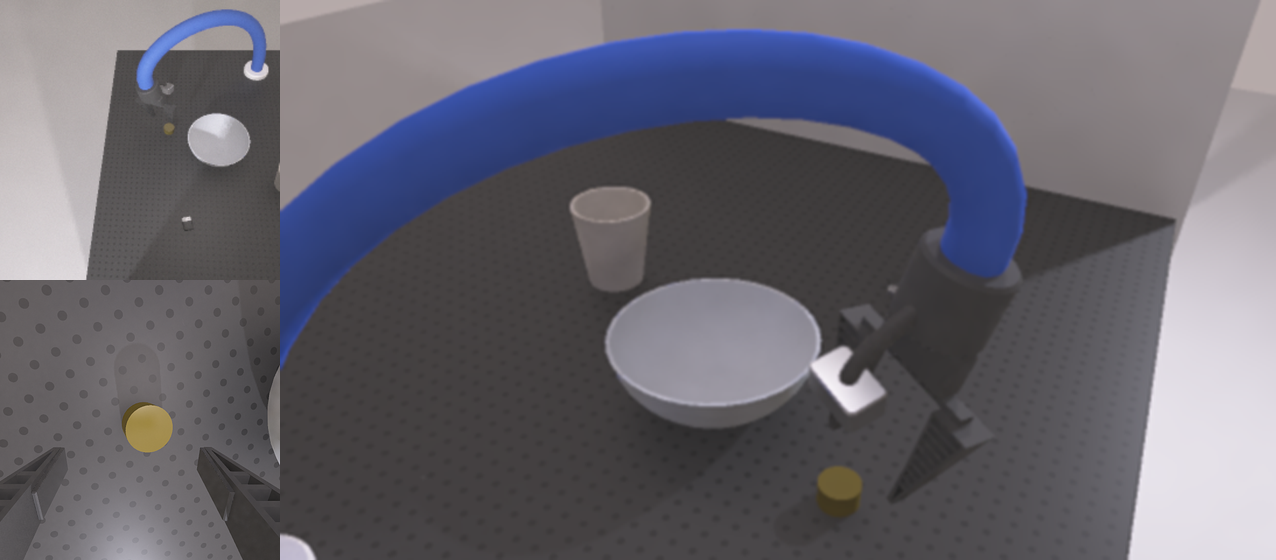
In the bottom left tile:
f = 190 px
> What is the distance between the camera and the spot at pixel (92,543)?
0.174 m
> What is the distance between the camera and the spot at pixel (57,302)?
0.129 m
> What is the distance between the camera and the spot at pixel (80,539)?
0.171 m
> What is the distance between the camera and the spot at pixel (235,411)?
0.180 m
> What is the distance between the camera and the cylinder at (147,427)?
0.141 m
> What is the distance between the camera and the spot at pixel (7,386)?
0.132 m
